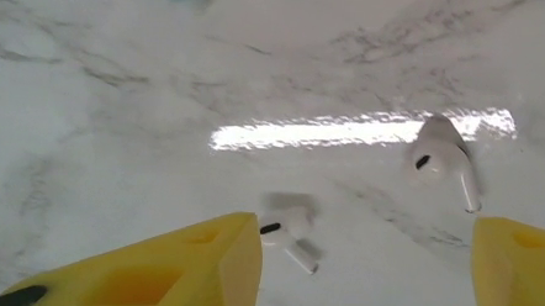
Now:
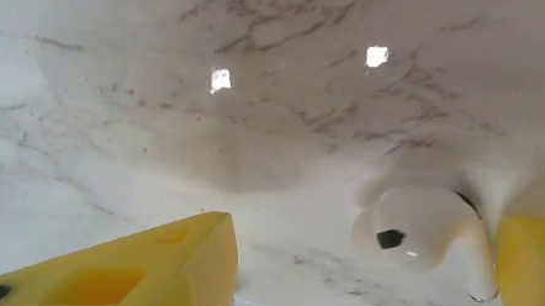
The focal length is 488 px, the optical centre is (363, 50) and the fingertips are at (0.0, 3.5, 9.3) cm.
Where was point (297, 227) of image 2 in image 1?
[364, 171]
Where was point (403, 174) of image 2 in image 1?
[429, 135]
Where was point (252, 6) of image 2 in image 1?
[368, 40]
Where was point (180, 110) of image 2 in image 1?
[315, 92]
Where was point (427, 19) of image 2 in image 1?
[452, 54]
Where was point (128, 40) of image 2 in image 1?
[298, 51]
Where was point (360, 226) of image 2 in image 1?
[402, 171]
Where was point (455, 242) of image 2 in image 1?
[455, 172]
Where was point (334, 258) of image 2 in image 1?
[382, 193]
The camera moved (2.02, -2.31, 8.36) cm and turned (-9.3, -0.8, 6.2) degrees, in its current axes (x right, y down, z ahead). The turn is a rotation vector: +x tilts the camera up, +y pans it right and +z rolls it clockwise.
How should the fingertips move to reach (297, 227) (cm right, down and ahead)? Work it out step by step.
Match in image 1: (364, 171)
Lens distortion: small
With the camera's turn undone = (364, 171) rotated by (9.3, 0.8, -6.2) degrees = (379, 89)
Parallax in y = 89 - 227 = -138 px
Pixels from centre = 89 - 50 = 39 px
Depth = (focal length * move down - pixels from centre * move ahead) / parallax = (488 * (-2.31) - 39 * 8.36) / (-138) = (-1127.28 - 326.04) / (-138) = -1453.32 / (-138) = 10.5 cm
Right of the camera = (x - centre x) * depth / focal length = (297 - 363) * 10.5 / 488 = -1.4 cm
Down from the camera = (y - centre y) * depth / focal length = (227 - 50) * 10.5 / 488 = 3.8 cm
Offset = (right, down, depth) - fingertips = (-1.4, 3.8, 10.5) - (0.0, 3.5, 9.3) = (-1.4, 0.3, 1.2) cm
Between the fingers? maybe
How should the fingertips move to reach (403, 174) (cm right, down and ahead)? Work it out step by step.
Match in image 1: (429, 135)
Lens distortion: small
With the camera's turn undone = (429, 135) rotated by (9.3, 0.8, -6.2) degrees = (439, 47)
Parallax in y = 47 - 174 = -127 px
Pixels from centre = 47 - 50 = -3 px
Depth = (focal length * move down - pixels from centre * move ahead) / parallax = (488 * (-2.31) - (-3) * 8.36) / (-127) = (-1127.28 - (-25.08)) / (-127) = -1102.2 / (-127) = 8.7 cm
Right of the camera = (x - centre x) * depth / focal length = (403 - 363) * 8.7 / 488 = 0.7 cm
Down from the camera = (y - centre y) * depth / focal length = (174 - 50) * 8.7 / 488 = 2.2 cm
Offset = (right, down, depth) - fingertips = (0.7, 2.2, 8.7) - (0.0, 3.5, 9.3) = (0.7, -1.3, -0.6) cm
Between the fingers? maybe
